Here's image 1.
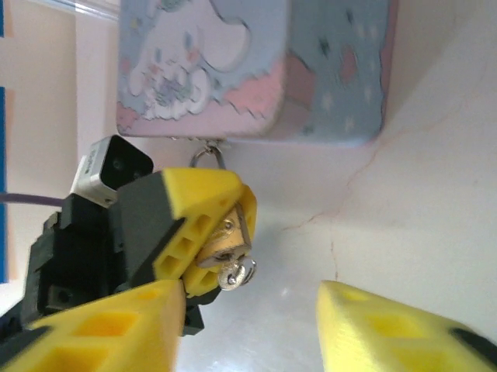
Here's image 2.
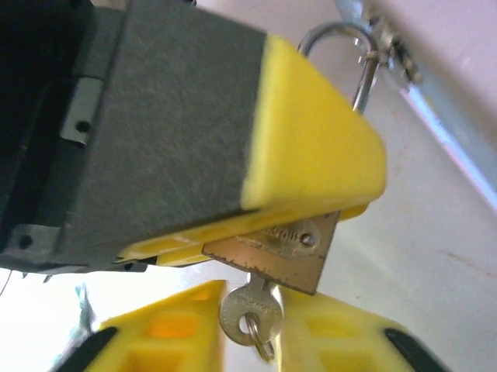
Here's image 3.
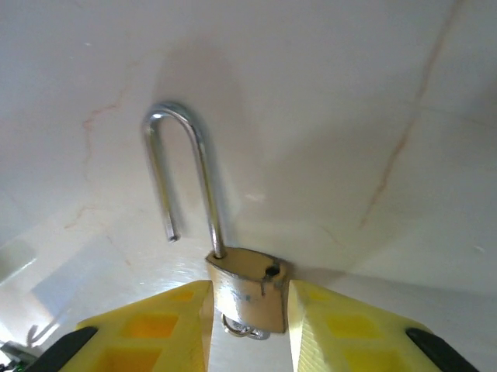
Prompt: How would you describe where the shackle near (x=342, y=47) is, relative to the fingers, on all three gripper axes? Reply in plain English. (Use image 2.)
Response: 0.049 meters right, 0.066 meters up and 0.111 meters forward to reach the shackle near (x=342, y=47).

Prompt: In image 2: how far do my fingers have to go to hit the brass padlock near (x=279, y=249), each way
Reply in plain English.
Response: Estimate: 0.006 meters right, 0.027 meters up and 0.012 meters back.

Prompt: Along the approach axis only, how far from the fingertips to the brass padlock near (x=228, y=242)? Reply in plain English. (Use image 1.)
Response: Roughly 0.050 meters ahead of the tips.

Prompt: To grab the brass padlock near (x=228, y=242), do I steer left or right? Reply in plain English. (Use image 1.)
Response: Hmm, left.

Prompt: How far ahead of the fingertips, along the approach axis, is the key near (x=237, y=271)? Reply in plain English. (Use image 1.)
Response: I'd say 0.045 meters.

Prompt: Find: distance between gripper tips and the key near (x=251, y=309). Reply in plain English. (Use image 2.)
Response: About 0.019 meters straight-line.

